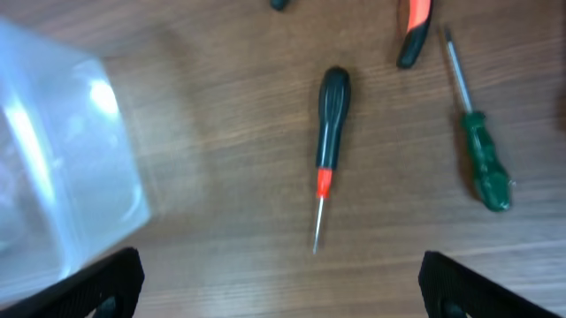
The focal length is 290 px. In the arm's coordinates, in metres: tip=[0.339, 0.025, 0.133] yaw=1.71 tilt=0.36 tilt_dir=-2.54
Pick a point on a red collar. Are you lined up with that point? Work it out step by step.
Red collar: at (324, 183)
Where the gripper would land: (310, 181)
Gap right in the picture ≈ 0.012 m
Gap up in the picture ≈ 0.001 m
Picture right, in the arm's axes = (cos(yaw), sin(yaw)) = (cos(1.71), sin(1.71)) = (-0.139, 0.990)
Picture up, in the arm's axes = (-sin(yaw), cos(yaw)) = (-0.990, -0.139)
Move = gap right × picture right + gap up × picture up = 0.012 × (-0.139, 0.990) + 0.001 × (-0.990, -0.139) = (-0.003, 0.012) m
Target = tip + move = (0.339, 0.025) + (-0.003, 0.012) = (0.336, 0.037) m
Length of the move = √((-0.003)² + 0.012²) = 0.012 m
Lined up (within 0.02 m)? 0.012 < 0.02, so yes
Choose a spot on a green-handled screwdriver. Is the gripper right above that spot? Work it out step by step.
Green-handled screwdriver: at (482, 168)
Where the gripper would land: (310, 181)
Gap right in the picture ≈ 0.122 m
Gap up in the picture ≈ 0.017 m
Picture right, in the arm's axes = (cos(yaw), sin(yaw)) = (cos(1.71), sin(1.71)) = (-0.139, 0.990)
Picture up, in the arm's axes = (-sin(yaw), cos(yaw)) = (-0.990, -0.139)
Move = gap right × picture right + gap up × picture up = 0.122 × (-0.139, 0.990) + 0.017 × (-0.990, -0.139) = (-0.034, 0.118) m
Target = tip + move = (0.339, 0.025) + (-0.034, 0.118) = (0.305, 0.143) m
Length of the move = √((-0.034)² + 0.118²) = 0.123 m
Lined up (within 0.02 m)? 0.123 ≥ 0.02, so no
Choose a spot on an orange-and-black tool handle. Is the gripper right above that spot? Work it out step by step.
Orange-and-black tool handle: at (411, 26)
Where the gripper would land: (310, 181)
Gap right in the picture ≈ 0.070 m
Gap up in the picture ≈ 0.115 m
Picture right, in the arm's axes = (cos(yaw), sin(yaw)) = (cos(1.71), sin(1.71)) = (-0.139, 0.990)
Picture up, in the arm's axes = (-sin(yaw), cos(yaw)) = (-0.990, -0.139)
Move = gap right × picture right + gap up × picture up = 0.070 × (-0.139, 0.990) + 0.115 × (-0.990, -0.139) = (-0.124, 0.053) m
Target = tip + move = (0.339, 0.025) + (-0.124, 0.053) = (0.215, 0.078) m
Length of the move = √((-0.124)² + 0.053²) = 0.135 m
Lined up (within 0.02 m)? 0.135 ≥ 0.02, so no
